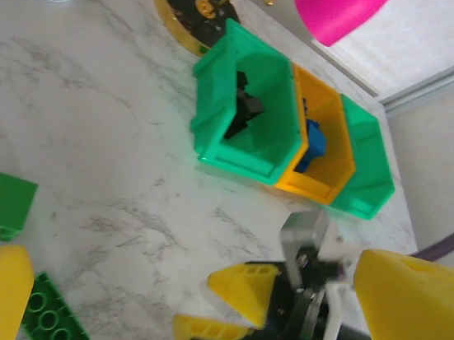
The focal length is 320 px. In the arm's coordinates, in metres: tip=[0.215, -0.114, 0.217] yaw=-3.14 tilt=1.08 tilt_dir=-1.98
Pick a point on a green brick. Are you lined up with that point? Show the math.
Green brick: pixel (3, 211)
Spot straight below the gripper: (38, 289)
Gap right in the picture ≈ -0.036 m
Gap up in the picture ≈ 0.050 m
Picture right, in the arm's axes = (cos(yaw), sin(yaw)) = (cos(-3.14), sin(-3.14)) = (-1.000, -0.002)
Picture up, in the arm's axes = (-sin(yaw), cos(yaw)) = (0.002, -1.000)
Move = gap right × picture right + gap up × picture up = -0.036 × (-1.000, -0.002) + 0.050 × (0.002, -1.000) = (0.036, -0.050) m
Goal = tip + move = (0.215, -0.114) + (0.036, -0.050) = (0.251, -0.164) m
Distance to move = √(0.036² + (-0.050)²) = 0.062 m
Lined up (within 0.02 m)? 0.062 ≥ 0.02, so no
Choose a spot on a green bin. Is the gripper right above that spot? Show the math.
Green bin: pixel (274, 124)
Spot straight below the gripper: (38, 289)
Gap right in the picture ≈ 0.254 m
Gap up in the picture ≈ 0.221 m
Picture right, in the arm's axes = (cos(yaw), sin(yaw)) = (cos(-3.14), sin(-3.14)) = (-1.000, -0.002)
Picture up, in the arm's axes = (-sin(yaw), cos(yaw)) = (0.002, -1.000)
Move = gap right × picture right + gap up × picture up = 0.254 × (-1.000, -0.002) + 0.221 × (0.002, -1.000) = (-0.254, -0.222) m
Goal = tip + move = (0.215, -0.114) + (-0.254, -0.222) = (-0.039, -0.336) m
Distance to move = √((-0.254)² + (-0.222)²) = 0.337 m
Lined up (within 0.02 m)? 0.337 ≥ 0.02, so no
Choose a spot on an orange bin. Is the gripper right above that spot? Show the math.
Orange bin: pixel (329, 173)
Spot straight below the gripper: (38, 289)
Gap right in the picture ≈ 0.373 m
Gap up in the picture ≈ 0.180 m
Picture right, in the arm's axes = (cos(yaw), sin(yaw)) = (cos(-3.14), sin(-3.14)) = (-1.000, -0.002)
Picture up, in the arm's axes = (-sin(yaw), cos(yaw)) = (0.002, -1.000)
Move = gap right × picture right + gap up × picture up = 0.373 × (-1.000, -0.002) + 0.180 × (0.002, -1.000) = (-0.373, -0.181) m
Goal = tip + move = (0.215, -0.114) + (-0.373, -0.181) = (-0.158, -0.295) m
Distance to move = √((-0.373)² + (-0.181)²) = 0.415 m
Lined up (within 0.02 m)? 0.415 ≥ 0.02, so no
